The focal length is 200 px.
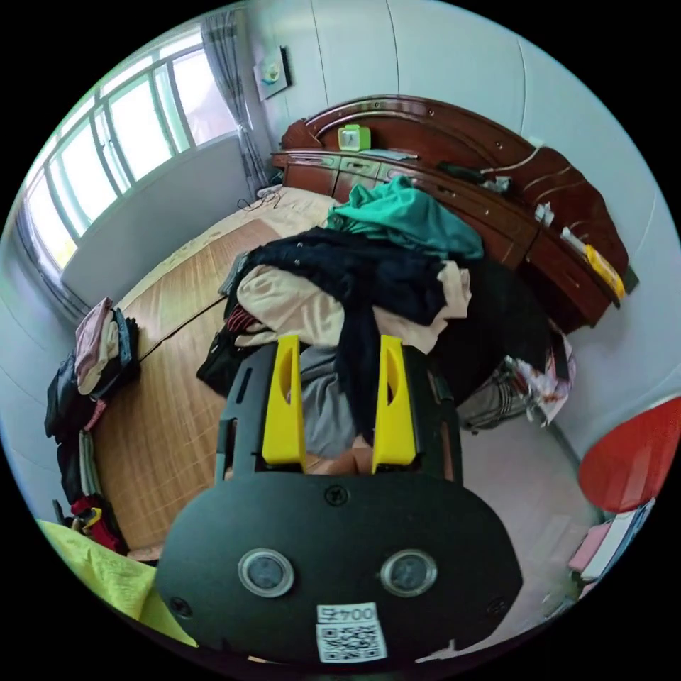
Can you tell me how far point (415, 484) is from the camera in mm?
46
